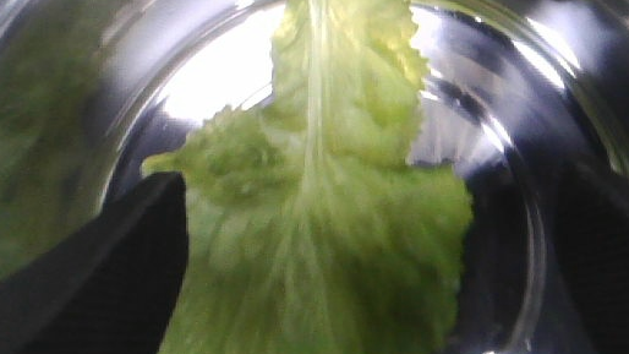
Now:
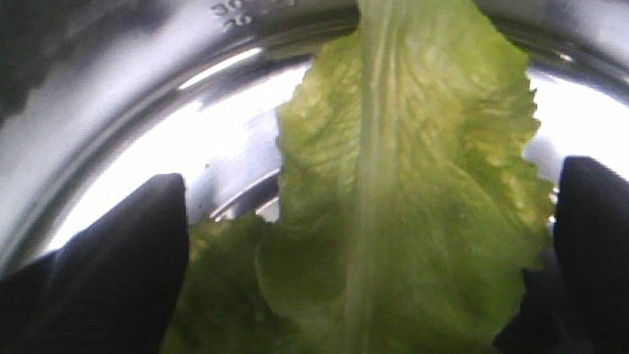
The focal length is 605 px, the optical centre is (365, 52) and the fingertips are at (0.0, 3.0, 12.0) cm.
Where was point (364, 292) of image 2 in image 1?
[316, 117]
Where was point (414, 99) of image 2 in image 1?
[337, 9]
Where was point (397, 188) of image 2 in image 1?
[330, 59]
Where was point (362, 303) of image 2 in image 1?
[316, 124]
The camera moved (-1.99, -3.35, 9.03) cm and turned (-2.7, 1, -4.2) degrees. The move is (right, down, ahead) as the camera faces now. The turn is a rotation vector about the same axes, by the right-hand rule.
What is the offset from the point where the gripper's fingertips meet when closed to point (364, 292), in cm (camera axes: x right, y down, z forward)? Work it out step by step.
Same point in image 1: (316, 117)
Lens distortion: small
Corrected for the turn = (316, 117) rotated by (2.7, -1, 4.2) degrees = (302, 84)
Parallax in y = 84 - 292 = -208 px
Pixels from centre = 84 - 52 = 32 px
Depth = (focal length · move down - pixels from centre · move ahead) / parallax = (605 · (-3.35) - 32 · 9.03) / (-208) = (-2026.75 - 288.96) / (-208) = -2315.71 / (-208) = 11.1 cm
Right of the camera = (x - centre x) · depth / focal length = (364 - 365) · 11.1 / 605 = 0.0 cm
Down from the camera = (y - centre y) · depth / focal length = (292 - 52) · 11.1 / 605 = 4.4 cm
Offset = (right, down, depth) - fingertips = (0.0, 4.4, 11.1) - (0.0, 3.0, 12.0) = (0.0, 1.4, -0.9) cm
Between the fingers? yes
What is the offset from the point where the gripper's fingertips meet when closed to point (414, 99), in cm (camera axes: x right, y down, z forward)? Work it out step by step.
Same point in image 1: (337, 9)
Lens distortion: small
Corrected for the turn = (337, 9) rotated by (2.7, -1, 4.2) degrees = (331, -22)
Parallax in y = -22 - 99 = -121 px
Pixels from centre = -22 - 52 = -74 px
Depth = (focal length · move down - pixels from centre · move ahead) / parallax = (605 · (-3.35) - (-74) · 9.03) / (-121) = (-2026.75 - (-668.22)) / (-121) = -1358.53 / (-121) = 11.2 cm
Right of the camera = (x - centre x) · depth / focal length = (414 - 365) · 11.2 / 605 = 0.9 cm
Down from the camera = (y - centre y) · depth / focal length = (99 - 52) · 11.2 / 605 = 0.9 cm
Offset = (right, down, depth) - fingertips = (0.9, 0.9, 11.2) - (0.0, 3.0, 12.0) = (0.9, -2.1, -0.8) cm
Between the fingers? no
